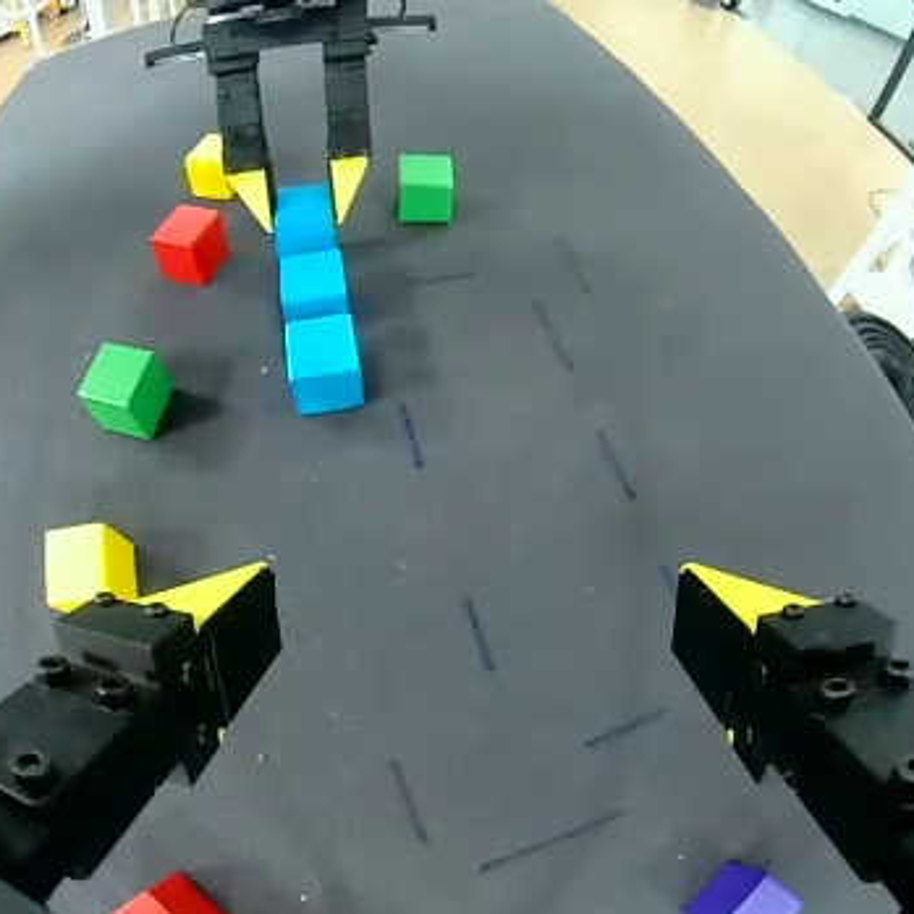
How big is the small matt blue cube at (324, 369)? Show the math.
Real span ≈ 3.9 cm
Endpoints: (316, 320), (331, 410)
Span in pixels = √((331 − 316)² + (410 − 320)²) = 91 px
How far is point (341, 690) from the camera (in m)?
0.175
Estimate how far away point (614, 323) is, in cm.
29.0
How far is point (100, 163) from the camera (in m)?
0.321
